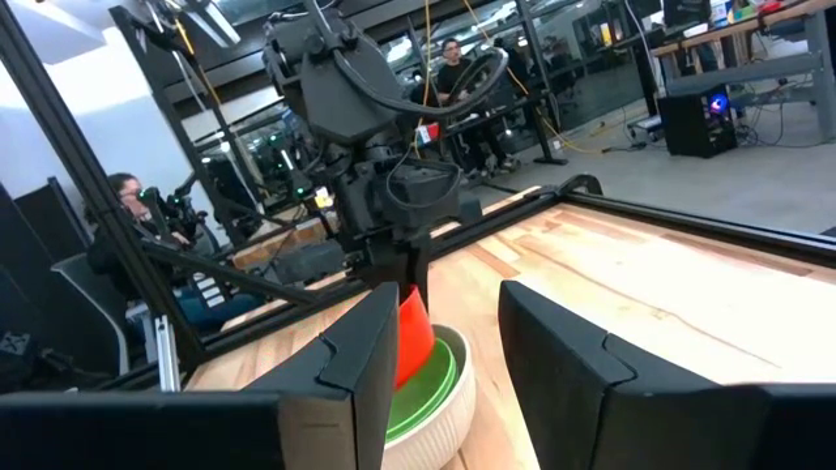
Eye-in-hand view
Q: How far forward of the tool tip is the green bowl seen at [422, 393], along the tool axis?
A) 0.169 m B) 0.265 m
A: A
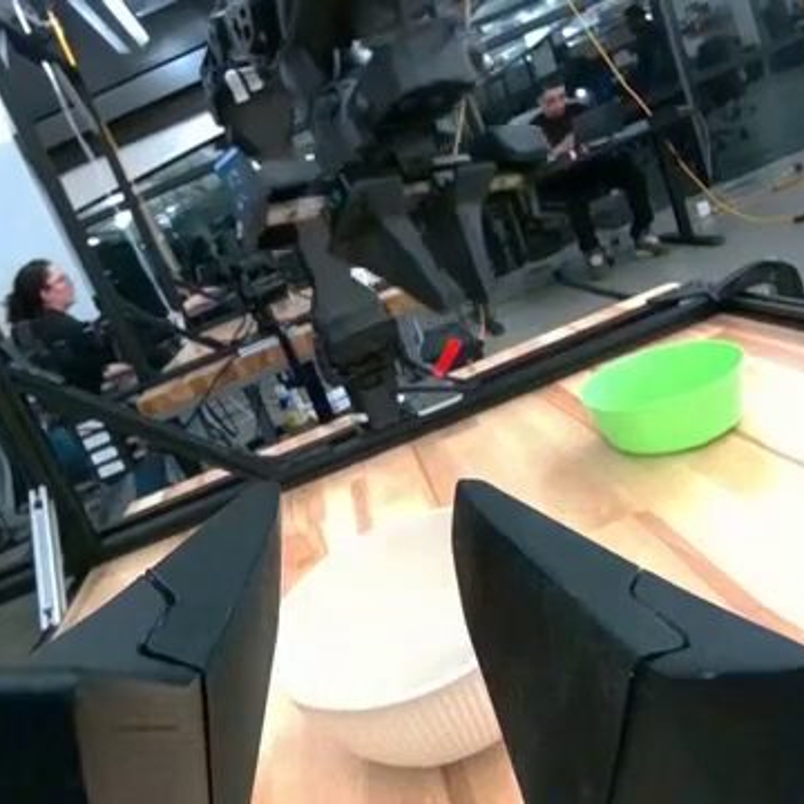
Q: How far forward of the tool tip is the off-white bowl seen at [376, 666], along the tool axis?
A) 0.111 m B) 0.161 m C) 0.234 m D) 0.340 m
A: C
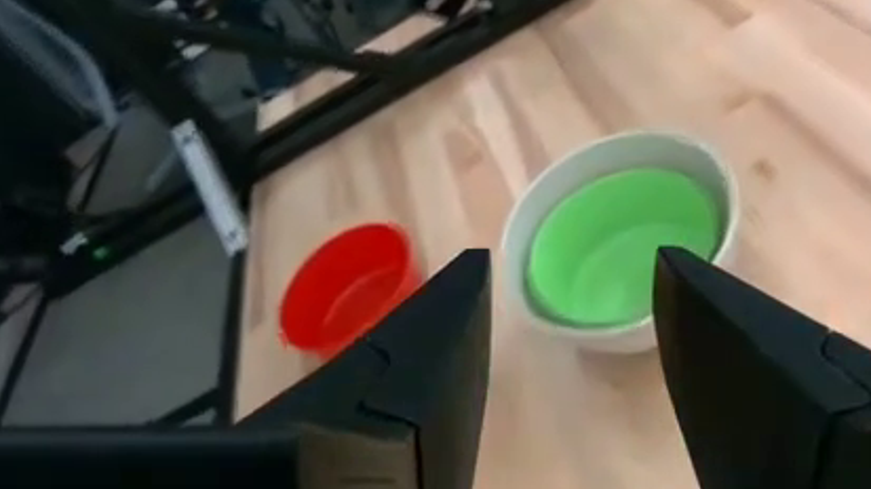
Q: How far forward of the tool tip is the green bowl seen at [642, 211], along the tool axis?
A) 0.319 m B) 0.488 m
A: A
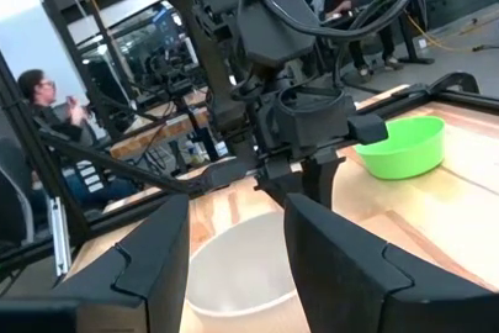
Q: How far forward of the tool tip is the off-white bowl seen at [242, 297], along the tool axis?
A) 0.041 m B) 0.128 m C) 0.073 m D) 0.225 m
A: D
